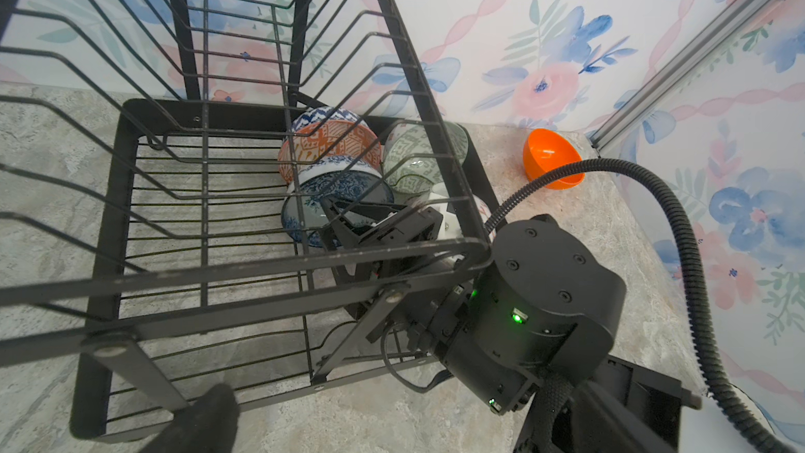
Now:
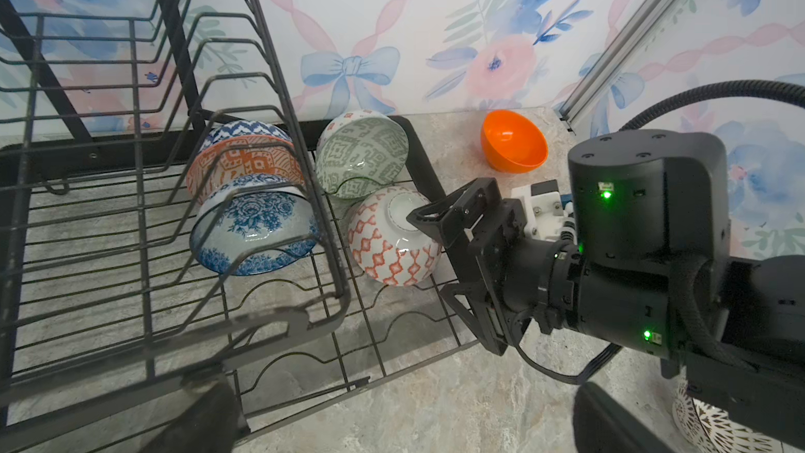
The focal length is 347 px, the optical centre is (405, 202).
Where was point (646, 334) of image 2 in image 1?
moved
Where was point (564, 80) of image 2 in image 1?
[599, 110]
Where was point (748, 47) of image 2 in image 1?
[780, 101]
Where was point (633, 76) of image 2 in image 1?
[666, 115]
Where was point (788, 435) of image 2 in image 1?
moved
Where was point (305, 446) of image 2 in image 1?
[362, 403]
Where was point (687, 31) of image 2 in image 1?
[722, 79]
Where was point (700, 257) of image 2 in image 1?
moved
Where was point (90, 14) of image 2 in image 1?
out of view
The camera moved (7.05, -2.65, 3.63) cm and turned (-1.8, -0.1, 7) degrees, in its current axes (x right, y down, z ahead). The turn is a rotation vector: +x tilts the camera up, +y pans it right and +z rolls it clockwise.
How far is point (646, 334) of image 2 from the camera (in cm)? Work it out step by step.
Match in image 1: it moved, so can't triangulate
Depth ≈ 19.9 cm
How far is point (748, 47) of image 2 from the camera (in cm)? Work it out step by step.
Match in image 1: (780, 101)
Lens distortion: small, but non-square pixels can throw off triangulation
Depth ≈ 50.8 cm
